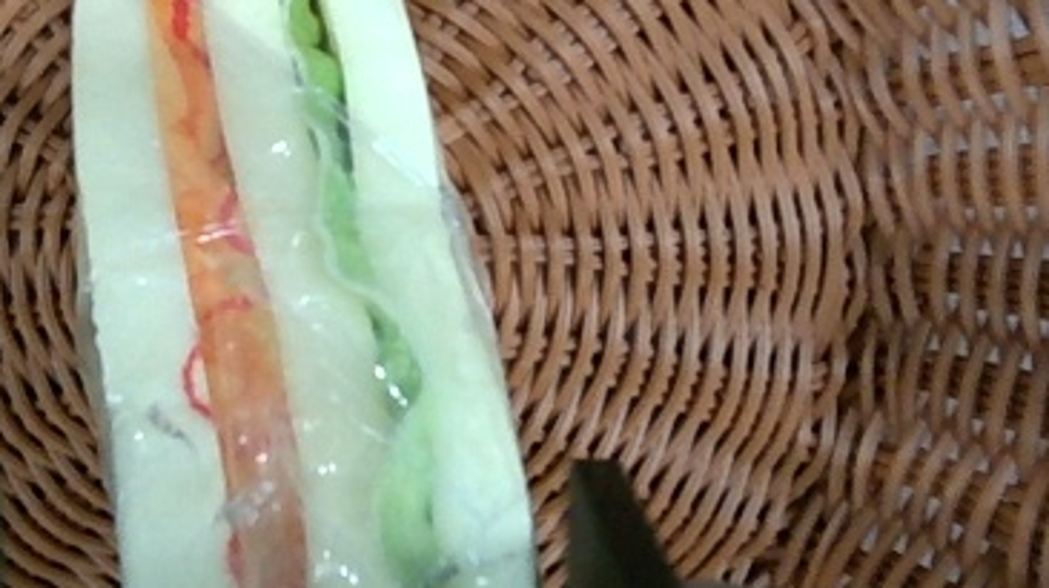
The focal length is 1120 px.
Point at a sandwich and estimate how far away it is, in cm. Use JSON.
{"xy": [296, 377], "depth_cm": 13.1}
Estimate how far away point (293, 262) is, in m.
0.14
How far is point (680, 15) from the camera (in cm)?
19.7
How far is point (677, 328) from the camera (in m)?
0.20
